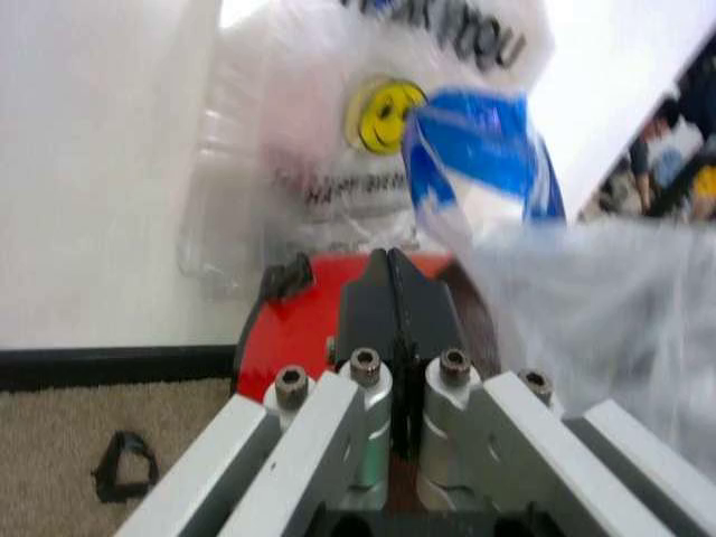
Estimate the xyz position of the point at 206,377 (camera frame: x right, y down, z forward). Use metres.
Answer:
(-0.212, 0.112, 0.510)

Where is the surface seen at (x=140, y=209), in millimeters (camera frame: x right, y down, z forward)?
(-211, -45, 352)

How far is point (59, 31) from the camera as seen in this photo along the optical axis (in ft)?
0.847

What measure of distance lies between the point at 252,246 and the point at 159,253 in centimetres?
12.1

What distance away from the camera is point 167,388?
481mm

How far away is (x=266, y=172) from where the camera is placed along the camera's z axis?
314 mm

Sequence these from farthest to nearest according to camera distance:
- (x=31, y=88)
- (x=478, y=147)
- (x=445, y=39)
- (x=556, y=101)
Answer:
(x=556, y=101) → (x=445, y=39) → (x=31, y=88) → (x=478, y=147)

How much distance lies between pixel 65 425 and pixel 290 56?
1.325 ft

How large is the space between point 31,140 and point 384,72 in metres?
0.299

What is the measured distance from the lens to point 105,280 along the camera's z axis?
0.380 meters

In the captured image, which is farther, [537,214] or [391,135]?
[391,135]

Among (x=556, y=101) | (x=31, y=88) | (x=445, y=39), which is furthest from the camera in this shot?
(x=556, y=101)

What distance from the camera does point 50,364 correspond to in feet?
1.328

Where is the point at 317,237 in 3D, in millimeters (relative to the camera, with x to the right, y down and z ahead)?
(-41, -26, 377)

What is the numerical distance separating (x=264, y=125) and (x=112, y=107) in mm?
128

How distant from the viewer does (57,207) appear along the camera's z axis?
0.322m

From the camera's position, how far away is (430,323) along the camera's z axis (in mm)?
105

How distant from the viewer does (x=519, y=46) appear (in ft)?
1.271

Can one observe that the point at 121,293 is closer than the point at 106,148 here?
No

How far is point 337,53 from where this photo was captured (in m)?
0.291

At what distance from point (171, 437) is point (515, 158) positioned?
18.26 inches

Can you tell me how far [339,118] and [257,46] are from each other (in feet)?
0.278

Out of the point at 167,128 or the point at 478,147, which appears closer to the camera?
the point at 478,147
